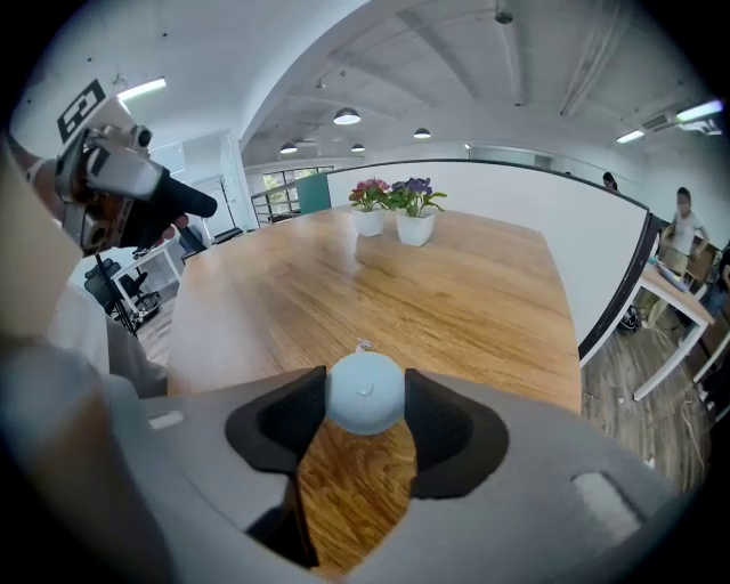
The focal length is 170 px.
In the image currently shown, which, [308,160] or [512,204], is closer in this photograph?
[512,204]

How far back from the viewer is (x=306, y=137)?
4293mm

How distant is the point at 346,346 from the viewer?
0.570ft

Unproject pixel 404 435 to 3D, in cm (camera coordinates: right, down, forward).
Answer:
(2.9, 10.9, 10.1)

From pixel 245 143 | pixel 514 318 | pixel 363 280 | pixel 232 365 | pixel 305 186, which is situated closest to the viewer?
pixel 232 365

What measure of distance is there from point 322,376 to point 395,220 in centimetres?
57.2

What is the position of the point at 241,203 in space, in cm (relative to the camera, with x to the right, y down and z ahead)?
(-267.3, -178.3, 304.4)

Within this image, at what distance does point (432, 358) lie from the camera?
0.501ft

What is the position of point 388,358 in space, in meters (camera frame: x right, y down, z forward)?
(0.015, 0.046, 0.104)

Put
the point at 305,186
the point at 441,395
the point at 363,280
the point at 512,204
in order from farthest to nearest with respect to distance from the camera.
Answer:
1. the point at 305,186
2. the point at 512,204
3. the point at 363,280
4. the point at 441,395

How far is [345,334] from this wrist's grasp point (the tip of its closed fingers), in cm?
8.2

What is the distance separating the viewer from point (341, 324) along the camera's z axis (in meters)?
0.200

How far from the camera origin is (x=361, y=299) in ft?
0.775

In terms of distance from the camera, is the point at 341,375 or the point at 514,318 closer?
the point at 341,375

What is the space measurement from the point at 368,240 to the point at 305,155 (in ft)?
20.299

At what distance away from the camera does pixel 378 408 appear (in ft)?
0.279

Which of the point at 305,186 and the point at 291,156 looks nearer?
the point at 305,186

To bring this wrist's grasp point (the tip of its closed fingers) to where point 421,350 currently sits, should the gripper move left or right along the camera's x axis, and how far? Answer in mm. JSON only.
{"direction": "right", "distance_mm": 63}

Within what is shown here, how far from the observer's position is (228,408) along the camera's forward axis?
4.6 cm

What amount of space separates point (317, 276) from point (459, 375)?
0.253m

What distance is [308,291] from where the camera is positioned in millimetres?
260

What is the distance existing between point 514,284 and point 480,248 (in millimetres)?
151

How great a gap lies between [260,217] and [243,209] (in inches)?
16.52

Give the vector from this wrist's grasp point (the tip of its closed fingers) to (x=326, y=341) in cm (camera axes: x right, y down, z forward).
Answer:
(-3.5, 0.7, 7.3)

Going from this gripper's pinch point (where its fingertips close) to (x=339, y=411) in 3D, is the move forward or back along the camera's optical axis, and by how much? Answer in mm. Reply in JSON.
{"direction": "back", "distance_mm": 19}

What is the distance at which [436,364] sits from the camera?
148 mm

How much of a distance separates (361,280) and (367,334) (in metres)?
0.113
